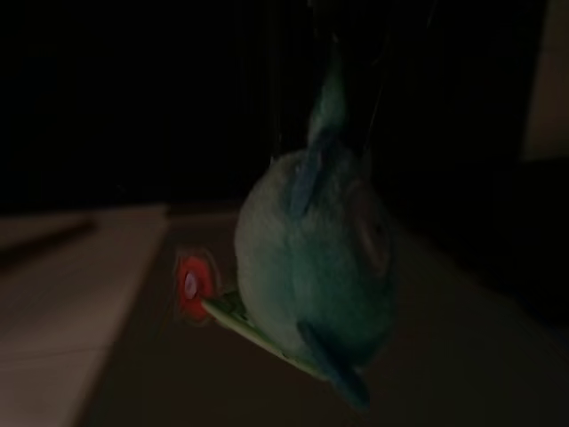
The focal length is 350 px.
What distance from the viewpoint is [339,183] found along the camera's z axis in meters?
0.077

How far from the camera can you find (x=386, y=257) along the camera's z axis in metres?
0.083

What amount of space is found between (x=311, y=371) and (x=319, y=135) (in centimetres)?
5.6

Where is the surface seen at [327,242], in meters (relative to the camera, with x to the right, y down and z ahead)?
(0.009, 0.005, 0.072)

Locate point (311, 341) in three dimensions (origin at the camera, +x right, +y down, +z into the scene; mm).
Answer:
(6, 26, 75)

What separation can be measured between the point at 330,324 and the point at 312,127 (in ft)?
0.145

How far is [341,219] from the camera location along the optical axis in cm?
7.4

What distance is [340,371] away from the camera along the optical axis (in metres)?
0.076

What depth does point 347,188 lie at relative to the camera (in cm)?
7.8

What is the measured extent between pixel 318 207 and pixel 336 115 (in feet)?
0.078

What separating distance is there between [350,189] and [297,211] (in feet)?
0.045

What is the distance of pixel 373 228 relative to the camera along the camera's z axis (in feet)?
0.264

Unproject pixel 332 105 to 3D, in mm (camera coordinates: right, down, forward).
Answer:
(12, -26, 81)

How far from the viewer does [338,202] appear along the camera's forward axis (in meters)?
0.075

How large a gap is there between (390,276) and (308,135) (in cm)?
3.9

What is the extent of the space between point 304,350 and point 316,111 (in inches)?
2.16

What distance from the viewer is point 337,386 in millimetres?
77

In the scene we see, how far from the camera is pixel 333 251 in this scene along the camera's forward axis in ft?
0.236
